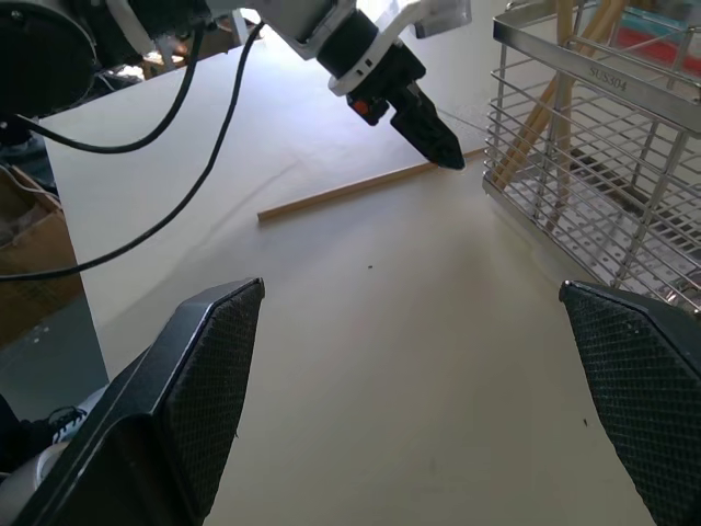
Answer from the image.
(1) How far is point (455, 187) from where the picture was taken (centimeters)?
Solution: 38.5 centimeters
(2) Say the depth of point (65, 460). Answer in centimeters.
Solution: 5.3 centimeters
(3) Can you estimate how far point (538, 136) is from point (455, 187) (centimeters)?
Solution: 8.6 centimeters
(4) closer to camera: point (509, 207) or point (157, 30)?
Solution: point (157, 30)
(5) what is distance between point (157, 30) and point (65, 460)
Answer in centimeters.
Solution: 28.4 centimeters
(6) what is distance of point (538, 136) to the camera
Answer in centimeters.
Solution: 31.6 centimeters
